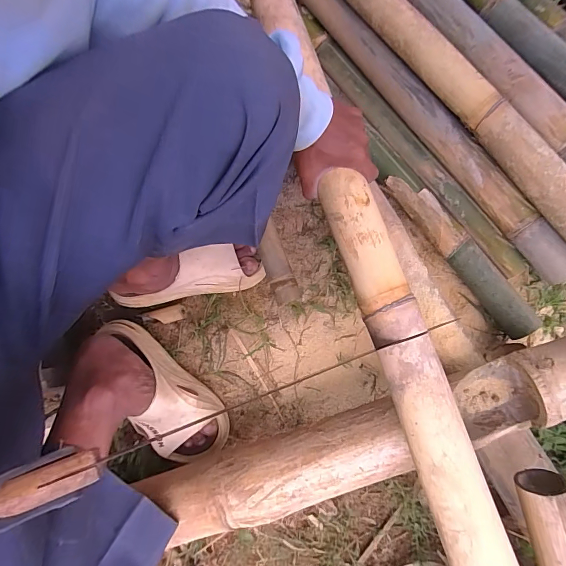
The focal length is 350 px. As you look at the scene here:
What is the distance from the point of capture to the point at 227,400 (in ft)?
1.99

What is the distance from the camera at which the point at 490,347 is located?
0.55 metres

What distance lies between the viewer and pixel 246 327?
0.60 metres

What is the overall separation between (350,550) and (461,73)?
0.73 meters

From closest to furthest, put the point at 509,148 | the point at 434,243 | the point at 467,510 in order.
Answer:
the point at 467,510
the point at 509,148
the point at 434,243

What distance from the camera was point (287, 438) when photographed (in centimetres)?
48.1

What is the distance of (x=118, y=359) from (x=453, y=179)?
22.29 inches

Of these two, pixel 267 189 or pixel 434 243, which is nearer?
pixel 267 189

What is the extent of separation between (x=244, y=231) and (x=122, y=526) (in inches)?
14.83

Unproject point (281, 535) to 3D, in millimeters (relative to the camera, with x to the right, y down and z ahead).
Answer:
(2, 397, 581)

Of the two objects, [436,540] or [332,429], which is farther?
[436,540]

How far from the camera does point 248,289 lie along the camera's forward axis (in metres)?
0.61

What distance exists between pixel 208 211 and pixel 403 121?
40.7cm

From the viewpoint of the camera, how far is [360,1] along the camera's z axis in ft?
1.63

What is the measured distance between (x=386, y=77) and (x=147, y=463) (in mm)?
738

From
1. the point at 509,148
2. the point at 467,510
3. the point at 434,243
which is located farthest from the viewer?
the point at 434,243

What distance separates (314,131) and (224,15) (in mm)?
166

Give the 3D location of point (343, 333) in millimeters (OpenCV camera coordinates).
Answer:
(106, 84, 591)

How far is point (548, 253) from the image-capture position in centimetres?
45.8

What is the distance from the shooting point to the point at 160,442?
0.56 m

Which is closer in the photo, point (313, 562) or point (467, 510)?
point (467, 510)

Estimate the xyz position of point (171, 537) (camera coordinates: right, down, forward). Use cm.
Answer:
(-13.6, 31.9, 47.4)

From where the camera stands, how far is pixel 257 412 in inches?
23.53
